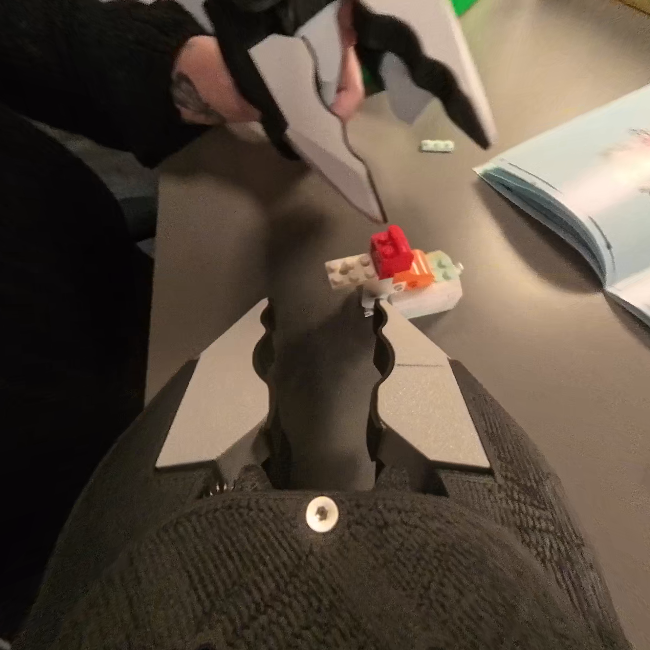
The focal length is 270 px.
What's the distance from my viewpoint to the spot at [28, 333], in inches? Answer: 6.3 in
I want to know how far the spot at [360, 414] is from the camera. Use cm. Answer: 15.0 cm
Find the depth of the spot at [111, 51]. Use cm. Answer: 22.0 cm
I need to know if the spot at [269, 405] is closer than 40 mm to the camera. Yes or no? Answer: no
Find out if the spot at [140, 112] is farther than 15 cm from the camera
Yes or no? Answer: yes
